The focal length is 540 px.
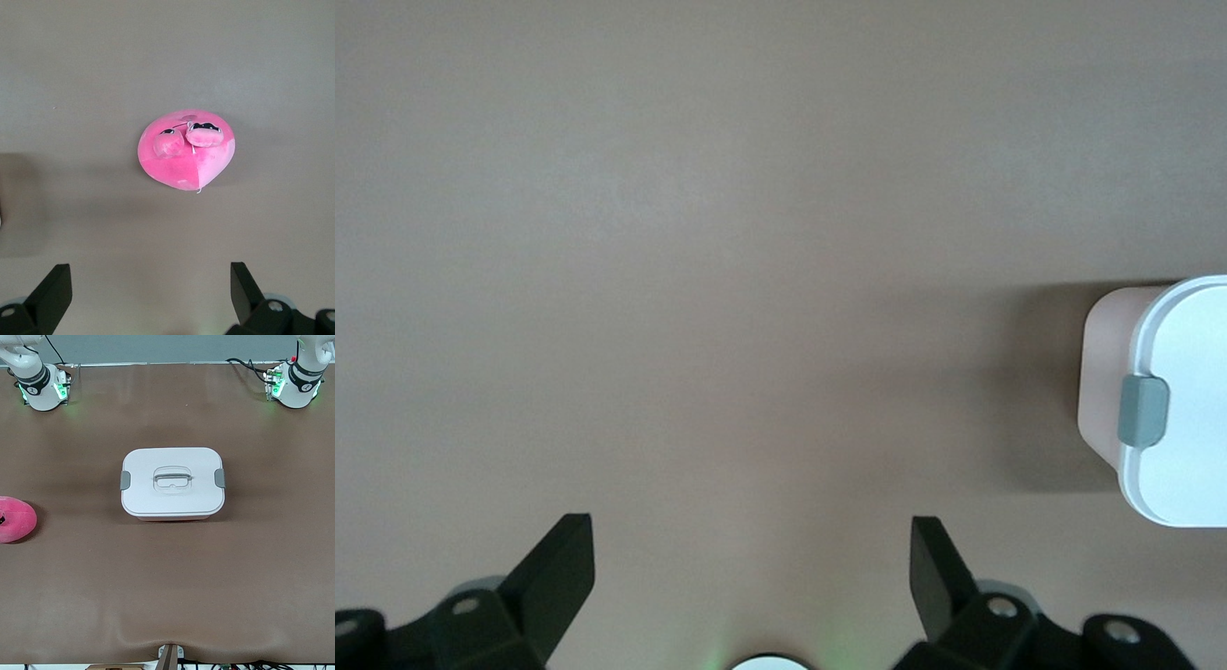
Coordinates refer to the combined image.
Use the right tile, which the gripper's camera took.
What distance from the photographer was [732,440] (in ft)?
2.165

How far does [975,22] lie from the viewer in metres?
0.565

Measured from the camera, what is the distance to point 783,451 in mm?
662

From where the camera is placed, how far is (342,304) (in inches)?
24.89

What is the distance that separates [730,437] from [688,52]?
0.436 meters

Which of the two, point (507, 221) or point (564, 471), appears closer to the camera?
point (507, 221)

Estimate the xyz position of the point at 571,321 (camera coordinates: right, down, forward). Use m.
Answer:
(-0.252, -0.023, 0.633)

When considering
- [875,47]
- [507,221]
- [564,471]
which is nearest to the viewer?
[875,47]

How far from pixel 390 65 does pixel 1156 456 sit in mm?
872

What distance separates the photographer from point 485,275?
62.4 centimetres

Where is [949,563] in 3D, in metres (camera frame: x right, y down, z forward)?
(0.037, 0.050, 0.122)

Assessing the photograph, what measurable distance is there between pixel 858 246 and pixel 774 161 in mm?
132

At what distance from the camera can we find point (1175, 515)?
0.504 meters

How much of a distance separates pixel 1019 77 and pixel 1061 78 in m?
0.046

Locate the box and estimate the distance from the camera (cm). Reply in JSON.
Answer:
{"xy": [1171, 405], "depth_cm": 48.0}

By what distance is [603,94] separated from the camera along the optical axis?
584mm

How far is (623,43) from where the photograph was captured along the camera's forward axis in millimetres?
573

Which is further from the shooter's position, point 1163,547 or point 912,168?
point 1163,547
